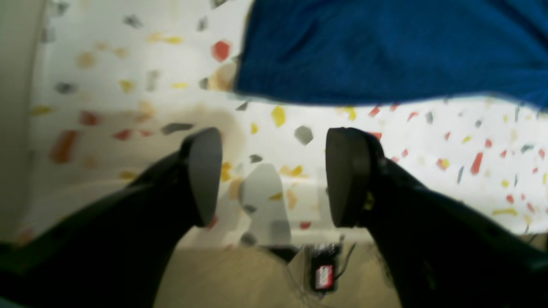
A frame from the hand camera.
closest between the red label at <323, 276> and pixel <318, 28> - Pixel <318, 28>
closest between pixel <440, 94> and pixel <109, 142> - Pixel <109, 142>
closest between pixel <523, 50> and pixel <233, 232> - Pixel <233, 232>
